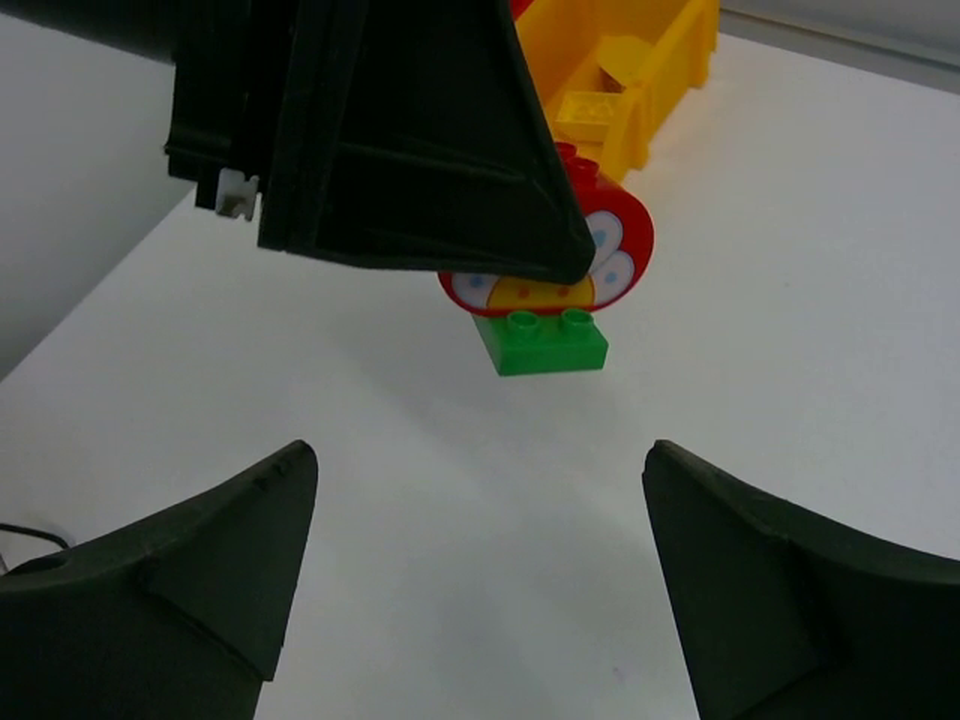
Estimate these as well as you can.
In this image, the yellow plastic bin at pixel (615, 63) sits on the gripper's right.
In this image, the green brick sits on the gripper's right.
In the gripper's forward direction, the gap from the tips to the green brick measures twenty-eight millimetres.
